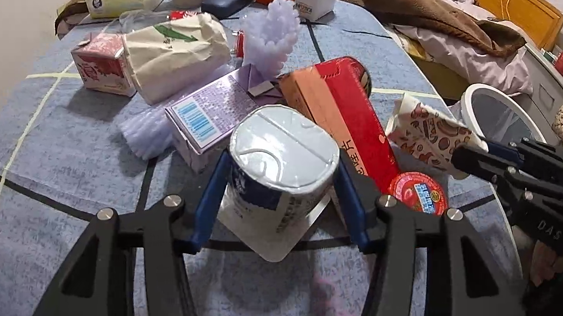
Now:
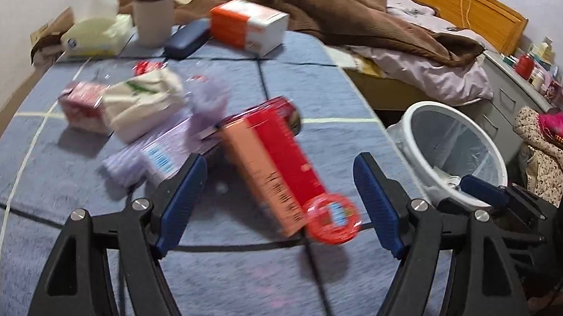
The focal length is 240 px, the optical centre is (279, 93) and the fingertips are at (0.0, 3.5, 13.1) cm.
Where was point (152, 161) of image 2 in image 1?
[184, 122]
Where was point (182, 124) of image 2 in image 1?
[228, 76]
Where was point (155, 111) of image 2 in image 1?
[192, 62]
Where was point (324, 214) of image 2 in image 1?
[413, 197]
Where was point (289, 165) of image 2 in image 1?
[365, 133]
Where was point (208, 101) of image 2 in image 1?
[270, 42]
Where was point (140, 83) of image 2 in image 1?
[174, 28]
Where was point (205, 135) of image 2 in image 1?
[258, 92]
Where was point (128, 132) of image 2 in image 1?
[155, 89]
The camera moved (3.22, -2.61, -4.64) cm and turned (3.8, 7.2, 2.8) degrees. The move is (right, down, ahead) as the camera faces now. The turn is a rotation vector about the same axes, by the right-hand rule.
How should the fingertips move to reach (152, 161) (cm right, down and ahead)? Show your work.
Match in image 1: (184, 122)
Lens distortion: too large to triangulate
Depth by eye ~ 16.4 cm
Right of the camera ~ -10.0 cm
Down from the camera ~ 5.3 cm
Offset = (right, down, depth) - fingertips = (-10.0, 5.3, 16.4) - (0.0, 3.5, 13.1) = (-10.0, 1.8, 3.3) cm
Between the fingers? no
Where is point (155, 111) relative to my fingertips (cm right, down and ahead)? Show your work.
Match in image 1: (192, 62)
Lens distortion: too large to triangulate
Depth by eye ~ 21.1 cm
Right of the camera ~ -12.1 cm
Down from the camera ~ 1.7 cm
Offset = (right, down, depth) - fingertips = (-12.1, 1.7, 21.1) - (0.0, 3.5, 13.1) = (-12.1, -1.8, 8.0) cm
Between the fingers? no
